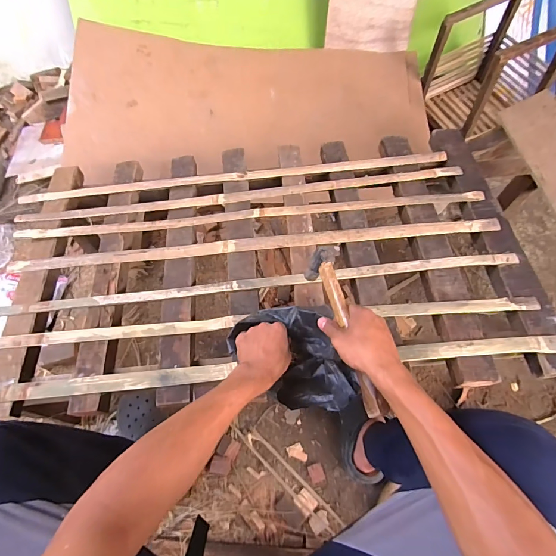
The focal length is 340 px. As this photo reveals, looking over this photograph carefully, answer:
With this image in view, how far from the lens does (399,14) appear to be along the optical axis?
127.9cm

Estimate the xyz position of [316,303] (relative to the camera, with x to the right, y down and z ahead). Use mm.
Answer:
(74, 50, 675)

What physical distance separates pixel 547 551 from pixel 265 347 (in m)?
0.344

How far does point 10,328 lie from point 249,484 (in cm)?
63.1

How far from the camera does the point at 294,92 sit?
1.291 m

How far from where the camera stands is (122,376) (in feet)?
1.995

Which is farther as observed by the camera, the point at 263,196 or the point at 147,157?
the point at 147,157

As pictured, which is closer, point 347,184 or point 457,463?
point 457,463

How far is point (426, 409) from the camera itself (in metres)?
0.373

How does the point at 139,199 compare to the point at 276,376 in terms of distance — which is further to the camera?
the point at 139,199

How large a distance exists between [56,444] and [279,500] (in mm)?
531

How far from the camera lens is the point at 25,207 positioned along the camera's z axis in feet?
4.171

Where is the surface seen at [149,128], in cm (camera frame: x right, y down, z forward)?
(-45.7, -53.0, 119.2)

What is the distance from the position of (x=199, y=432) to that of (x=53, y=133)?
4.703 feet

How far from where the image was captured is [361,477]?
2.569ft

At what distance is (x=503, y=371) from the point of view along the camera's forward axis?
0.961 metres

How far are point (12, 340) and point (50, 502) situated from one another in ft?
1.327

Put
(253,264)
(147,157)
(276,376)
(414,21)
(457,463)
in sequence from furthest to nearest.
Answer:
(414,21) > (147,157) > (253,264) > (276,376) > (457,463)

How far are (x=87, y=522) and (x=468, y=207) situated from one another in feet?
2.793

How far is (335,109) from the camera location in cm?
125.7

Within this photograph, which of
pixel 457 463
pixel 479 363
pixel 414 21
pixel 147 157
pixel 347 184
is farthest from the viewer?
pixel 414 21

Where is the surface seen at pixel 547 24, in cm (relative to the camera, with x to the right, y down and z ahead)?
(97.8, -92.6, 133.0)

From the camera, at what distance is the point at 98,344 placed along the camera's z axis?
648mm
